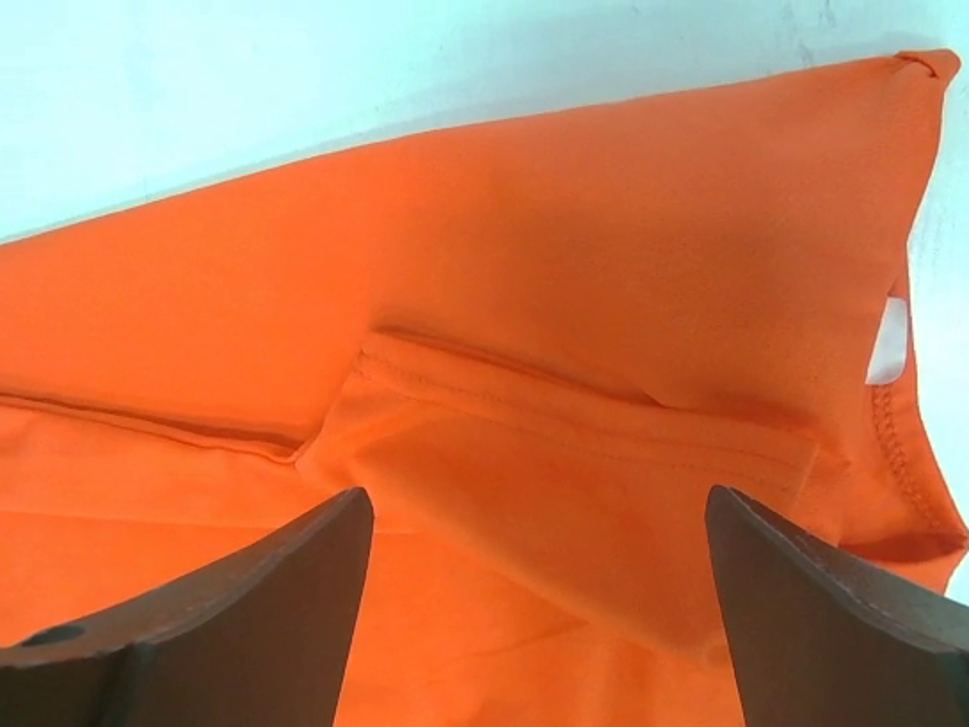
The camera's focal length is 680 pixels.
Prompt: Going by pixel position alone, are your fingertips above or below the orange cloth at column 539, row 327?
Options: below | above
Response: below

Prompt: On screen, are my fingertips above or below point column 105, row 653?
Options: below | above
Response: above

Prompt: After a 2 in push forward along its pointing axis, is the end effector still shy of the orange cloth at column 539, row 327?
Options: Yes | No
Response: Yes

